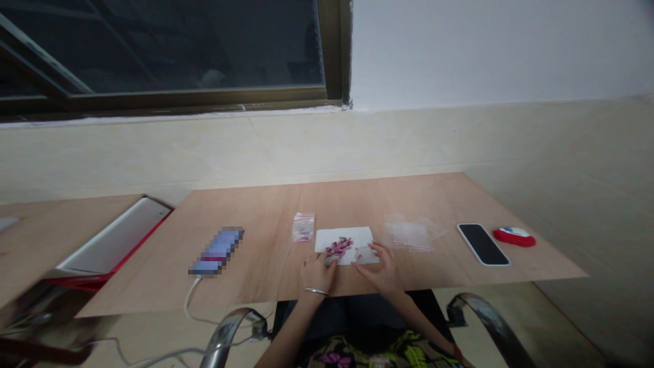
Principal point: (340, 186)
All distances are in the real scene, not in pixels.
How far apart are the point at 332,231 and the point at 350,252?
98mm

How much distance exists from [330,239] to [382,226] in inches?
6.88

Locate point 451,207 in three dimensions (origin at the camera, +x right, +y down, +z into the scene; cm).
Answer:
(39.6, 10.2, 59.5)

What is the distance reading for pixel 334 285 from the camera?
0.41 meters

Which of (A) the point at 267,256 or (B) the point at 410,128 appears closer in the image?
(A) the point at 267,256

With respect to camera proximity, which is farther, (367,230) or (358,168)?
(358,168)

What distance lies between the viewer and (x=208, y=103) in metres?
0.46

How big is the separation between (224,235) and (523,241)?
85.8 centimetres

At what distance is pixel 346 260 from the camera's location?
45.6cm

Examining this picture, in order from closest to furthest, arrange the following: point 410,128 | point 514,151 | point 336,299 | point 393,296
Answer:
point 393,296
point 336,299
point 410,128
point 514,151

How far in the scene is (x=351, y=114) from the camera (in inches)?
19.98

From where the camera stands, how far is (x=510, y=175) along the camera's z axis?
736 millimetres

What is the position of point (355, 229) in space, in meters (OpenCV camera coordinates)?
(0.047, 0.184, 0.534)

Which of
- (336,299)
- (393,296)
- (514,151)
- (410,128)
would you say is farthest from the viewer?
(514,151)

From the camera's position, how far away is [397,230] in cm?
52.4

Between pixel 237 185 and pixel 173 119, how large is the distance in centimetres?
36.6

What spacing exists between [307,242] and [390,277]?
0.27 m

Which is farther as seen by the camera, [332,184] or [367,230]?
[332,184]

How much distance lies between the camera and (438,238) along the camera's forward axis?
0.49 m

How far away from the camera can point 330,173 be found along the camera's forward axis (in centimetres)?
69.0

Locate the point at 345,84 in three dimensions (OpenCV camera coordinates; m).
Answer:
(0.012, -0.360, 0.446)

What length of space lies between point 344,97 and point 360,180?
0.40m

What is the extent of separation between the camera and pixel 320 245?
0.50 m
